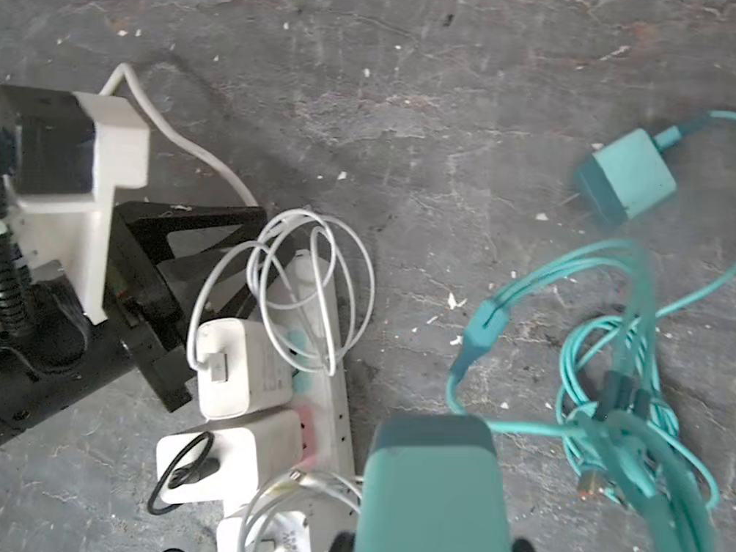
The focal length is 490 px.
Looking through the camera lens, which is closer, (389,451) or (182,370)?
(389,451)

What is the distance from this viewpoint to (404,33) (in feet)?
1.11

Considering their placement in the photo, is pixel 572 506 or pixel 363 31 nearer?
pixel 572 506

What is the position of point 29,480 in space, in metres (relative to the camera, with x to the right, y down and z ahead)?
(-0.247, 0.143, 0.406)

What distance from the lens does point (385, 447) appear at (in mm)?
98

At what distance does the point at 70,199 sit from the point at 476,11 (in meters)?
0.26

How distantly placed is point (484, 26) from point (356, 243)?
16.1 cm

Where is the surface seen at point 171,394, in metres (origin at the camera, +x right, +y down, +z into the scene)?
(-0.101, 0.058, 0.277)

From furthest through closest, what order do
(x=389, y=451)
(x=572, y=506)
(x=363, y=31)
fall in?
1. (x=363, y=31)
2. (x=572, y=506)
3. (x=389, y=451)

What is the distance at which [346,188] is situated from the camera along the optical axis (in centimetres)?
34.4

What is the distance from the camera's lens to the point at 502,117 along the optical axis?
313mm

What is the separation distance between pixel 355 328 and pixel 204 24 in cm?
24.4

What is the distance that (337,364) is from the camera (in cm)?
32.3

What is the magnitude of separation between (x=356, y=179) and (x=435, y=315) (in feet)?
0.34

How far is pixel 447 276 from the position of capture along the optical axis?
0.32 m

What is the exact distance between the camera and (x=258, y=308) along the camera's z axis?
30.6 centimetres

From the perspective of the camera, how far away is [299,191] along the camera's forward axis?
35.5 cm

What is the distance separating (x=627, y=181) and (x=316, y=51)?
229 mm

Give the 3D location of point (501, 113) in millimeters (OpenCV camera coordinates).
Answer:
(88, -99, 313)

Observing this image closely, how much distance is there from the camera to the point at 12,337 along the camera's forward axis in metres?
0.25

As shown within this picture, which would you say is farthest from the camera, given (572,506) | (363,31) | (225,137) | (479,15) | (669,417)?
(225,137)

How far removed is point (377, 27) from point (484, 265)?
17.4cm

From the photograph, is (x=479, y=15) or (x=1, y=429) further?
(x=479, y=15)
